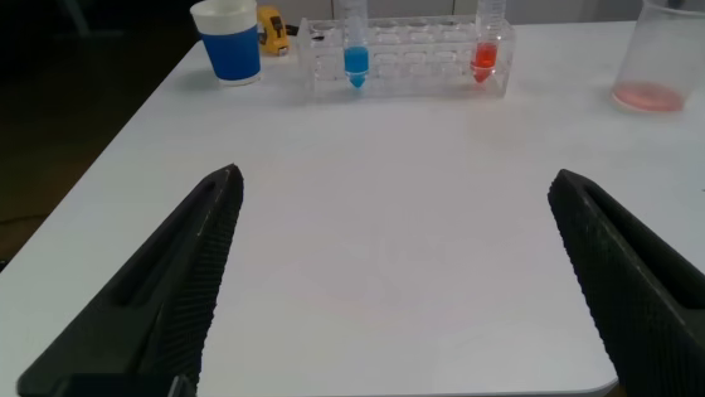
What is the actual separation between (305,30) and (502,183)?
0.912 feet

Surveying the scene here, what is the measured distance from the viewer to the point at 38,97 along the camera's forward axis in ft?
7.380

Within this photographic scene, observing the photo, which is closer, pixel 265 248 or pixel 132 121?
pixel 265 248

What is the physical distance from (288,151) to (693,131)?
0.400 meters

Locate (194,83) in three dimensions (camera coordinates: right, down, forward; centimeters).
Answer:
(-20.6, -14.9, 53.0)

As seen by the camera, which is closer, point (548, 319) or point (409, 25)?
point (548, 319)

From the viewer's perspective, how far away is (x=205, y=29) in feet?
1.557

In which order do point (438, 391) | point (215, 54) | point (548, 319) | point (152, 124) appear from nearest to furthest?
1. point (438, 391)
2. point (548, 319)
3. point (152, 124)
4. point (215, 54)

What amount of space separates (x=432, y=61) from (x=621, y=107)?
211mm

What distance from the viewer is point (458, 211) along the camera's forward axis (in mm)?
324

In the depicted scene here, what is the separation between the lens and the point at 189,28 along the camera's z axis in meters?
2.953

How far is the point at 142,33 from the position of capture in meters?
2.925

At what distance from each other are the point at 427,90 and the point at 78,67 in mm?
2820

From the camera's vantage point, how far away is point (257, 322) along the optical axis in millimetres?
255

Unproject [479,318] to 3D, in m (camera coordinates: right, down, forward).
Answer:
(0.078, 0.073, 0.249)

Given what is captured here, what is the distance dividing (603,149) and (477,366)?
26.6 centimetres

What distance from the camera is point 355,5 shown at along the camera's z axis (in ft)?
1.386

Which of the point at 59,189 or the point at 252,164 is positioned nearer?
the point at 252,164

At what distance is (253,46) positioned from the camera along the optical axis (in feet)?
1.651

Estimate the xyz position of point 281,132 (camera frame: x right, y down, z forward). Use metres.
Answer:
(-0.074, -0.069, 0.428)

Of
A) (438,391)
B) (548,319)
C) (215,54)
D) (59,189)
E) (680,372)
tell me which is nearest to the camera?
(680,372)

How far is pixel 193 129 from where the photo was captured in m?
0.442

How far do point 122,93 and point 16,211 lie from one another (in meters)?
0.941
